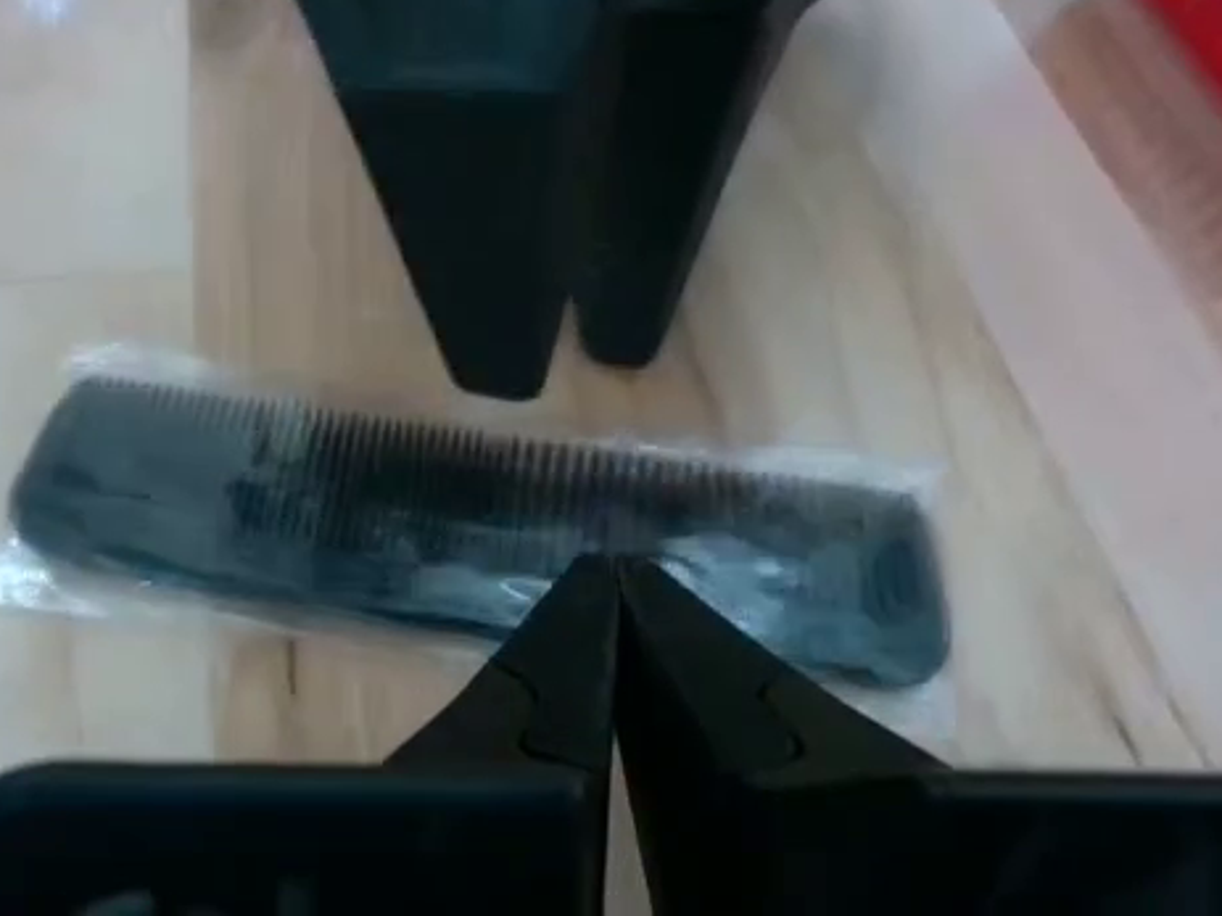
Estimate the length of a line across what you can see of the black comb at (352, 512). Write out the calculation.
Real size ~ 12.5 cm
Opposite edges: (26, 466), (940, 597)
Size in the image = sqrt((940 - 26)**2 + (597 - 466)**2) = 923 px
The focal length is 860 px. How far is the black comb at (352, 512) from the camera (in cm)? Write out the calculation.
Depth = focal length * real size / size in the image = 860 * 12.5 / 923 = 11.6 cm
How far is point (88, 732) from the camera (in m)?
0.098
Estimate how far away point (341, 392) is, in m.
0.123
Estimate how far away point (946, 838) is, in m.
0.035
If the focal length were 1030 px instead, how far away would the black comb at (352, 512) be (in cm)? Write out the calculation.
Depth = focal length * real size / size in the image = 1030 * 12.5 / 923 = 13.9 cm
